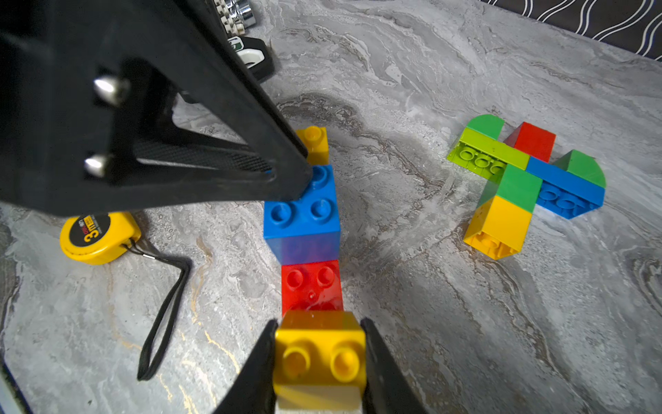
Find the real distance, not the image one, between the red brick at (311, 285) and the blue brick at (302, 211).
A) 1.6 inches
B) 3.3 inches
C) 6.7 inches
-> A)
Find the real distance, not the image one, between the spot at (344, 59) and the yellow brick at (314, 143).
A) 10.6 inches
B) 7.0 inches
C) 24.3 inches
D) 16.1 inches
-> A)
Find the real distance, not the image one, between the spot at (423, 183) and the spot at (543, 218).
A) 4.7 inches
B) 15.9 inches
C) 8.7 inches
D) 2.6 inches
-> A)
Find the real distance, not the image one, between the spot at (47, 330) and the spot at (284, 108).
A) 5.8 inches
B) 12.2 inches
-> B)
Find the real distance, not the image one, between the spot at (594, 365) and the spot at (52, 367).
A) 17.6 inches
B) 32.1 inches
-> A)
